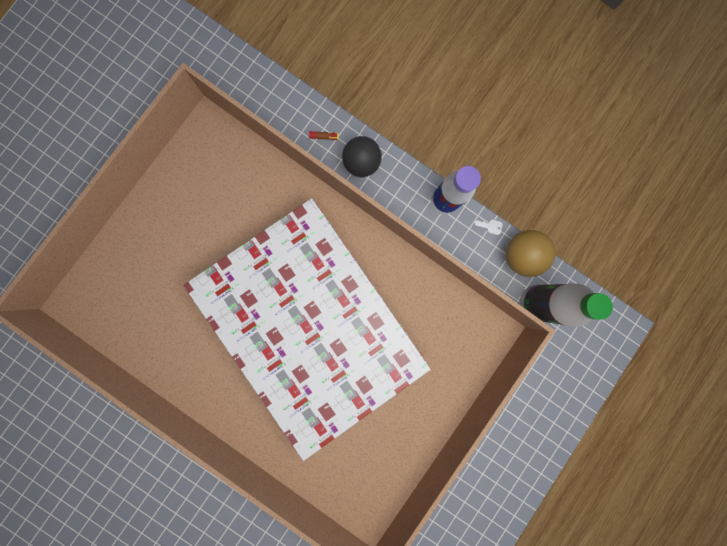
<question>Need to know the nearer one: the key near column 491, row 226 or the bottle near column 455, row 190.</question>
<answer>bottle</answer>
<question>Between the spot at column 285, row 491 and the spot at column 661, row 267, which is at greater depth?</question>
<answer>spot at column 661, row 267</answer>
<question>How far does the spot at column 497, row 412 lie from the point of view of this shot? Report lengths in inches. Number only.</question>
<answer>20.3</answer>
